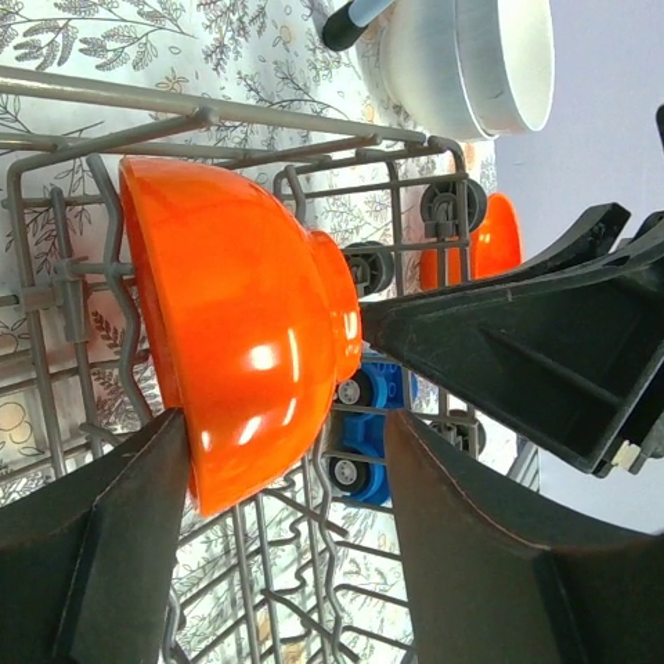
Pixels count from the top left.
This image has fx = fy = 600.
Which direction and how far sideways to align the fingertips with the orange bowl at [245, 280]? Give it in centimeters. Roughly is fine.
Left by 1 centimeter.

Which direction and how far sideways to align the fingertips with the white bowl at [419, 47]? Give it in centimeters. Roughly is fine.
Right by 7 centimeters.

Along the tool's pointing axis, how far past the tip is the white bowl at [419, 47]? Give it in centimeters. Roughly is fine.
28 centimeters.

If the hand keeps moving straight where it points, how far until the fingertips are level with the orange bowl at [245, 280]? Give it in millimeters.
26 millimeters.

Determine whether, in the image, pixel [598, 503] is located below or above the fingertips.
In the image, pixel [598, 503] is below the fingertips.

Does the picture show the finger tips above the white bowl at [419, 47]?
No.

